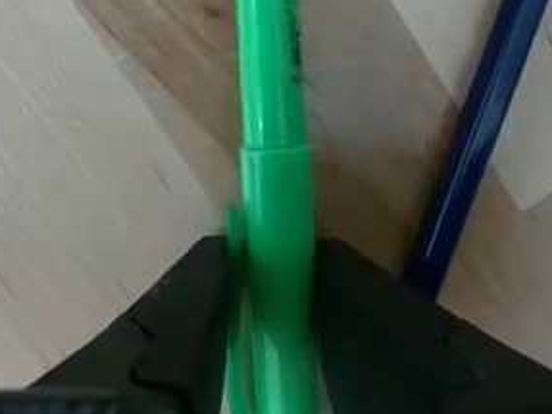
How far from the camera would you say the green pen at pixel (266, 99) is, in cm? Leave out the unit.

9.7

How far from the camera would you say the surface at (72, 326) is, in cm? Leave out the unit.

11.0

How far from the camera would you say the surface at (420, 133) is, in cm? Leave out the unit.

11.0

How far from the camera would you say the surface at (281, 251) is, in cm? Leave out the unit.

10.0

